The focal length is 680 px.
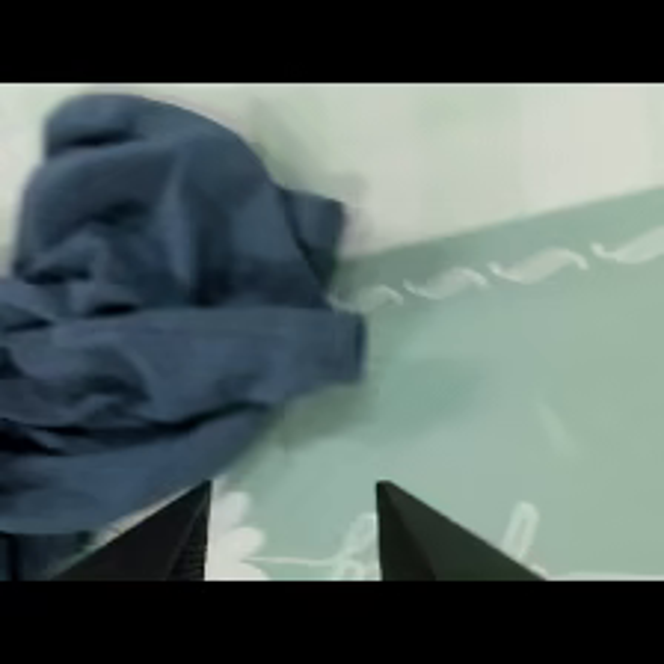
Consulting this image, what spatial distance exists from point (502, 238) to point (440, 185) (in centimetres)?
3.4

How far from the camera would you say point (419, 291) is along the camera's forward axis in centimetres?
27.2

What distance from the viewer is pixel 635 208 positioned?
0.742 feet

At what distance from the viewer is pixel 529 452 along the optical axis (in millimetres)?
251

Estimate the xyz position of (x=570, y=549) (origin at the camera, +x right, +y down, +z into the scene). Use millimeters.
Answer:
(103, 66, 248)

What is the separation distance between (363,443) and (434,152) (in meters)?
0.122

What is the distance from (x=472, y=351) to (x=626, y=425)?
5.9cm

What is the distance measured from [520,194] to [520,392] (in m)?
0.073

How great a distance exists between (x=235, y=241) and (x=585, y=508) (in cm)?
17.6

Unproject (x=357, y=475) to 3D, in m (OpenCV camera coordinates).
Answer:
(0.030, 0.047, 0.296)

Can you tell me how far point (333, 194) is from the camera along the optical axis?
29.1 centimetres

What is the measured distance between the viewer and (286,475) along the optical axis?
318 millimetres

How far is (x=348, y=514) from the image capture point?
301mm

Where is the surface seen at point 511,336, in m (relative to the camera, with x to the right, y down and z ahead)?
(0.083, -0.012, 0.252)

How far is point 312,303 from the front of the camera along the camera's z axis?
0.298 m

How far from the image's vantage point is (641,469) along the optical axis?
9.11 inches

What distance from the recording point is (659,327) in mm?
224

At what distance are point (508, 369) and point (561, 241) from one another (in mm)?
49
